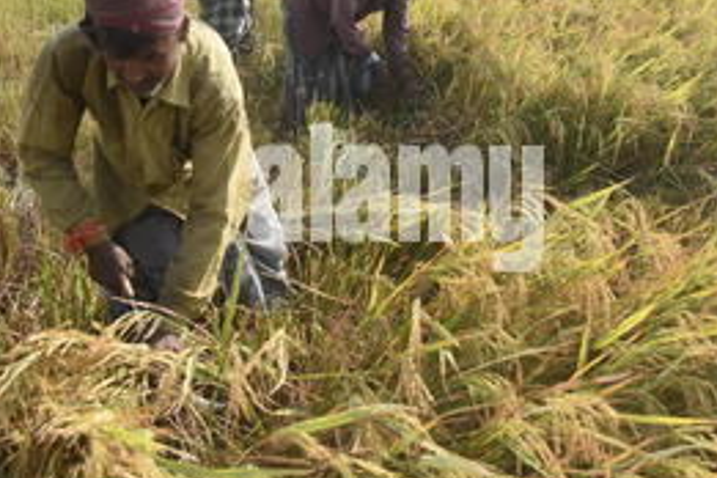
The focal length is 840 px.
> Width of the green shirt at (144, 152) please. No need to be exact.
0.6 m.
